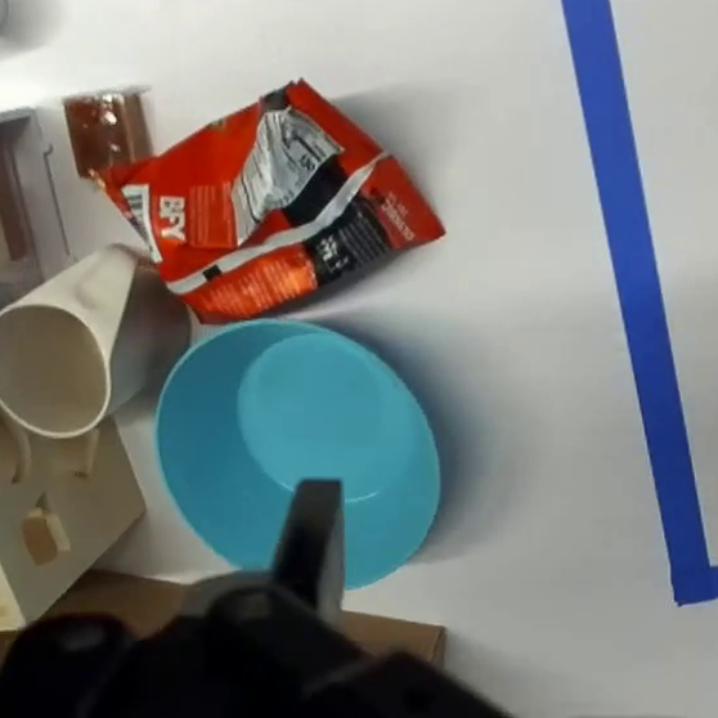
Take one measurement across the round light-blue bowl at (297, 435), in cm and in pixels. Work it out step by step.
Real size ≈ 17.7 cm
Opposite edges: (154, 424), (442, 476)
Size in pixels = √((442 − 154)² + (476 − 424)²) = 293 px
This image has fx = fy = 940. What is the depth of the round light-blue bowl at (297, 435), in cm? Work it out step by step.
Depth = focal length × real size / size in pixels = 940 × 17.7 / 293 = 56.8 cm
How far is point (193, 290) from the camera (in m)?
0.516
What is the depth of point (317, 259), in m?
0.501
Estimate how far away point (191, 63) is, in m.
0.536
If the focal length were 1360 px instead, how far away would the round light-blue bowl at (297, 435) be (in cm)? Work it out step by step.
Depth = focal length × real size / size in pixels = 1360 × 17.7 / 293 = 82.2 cm
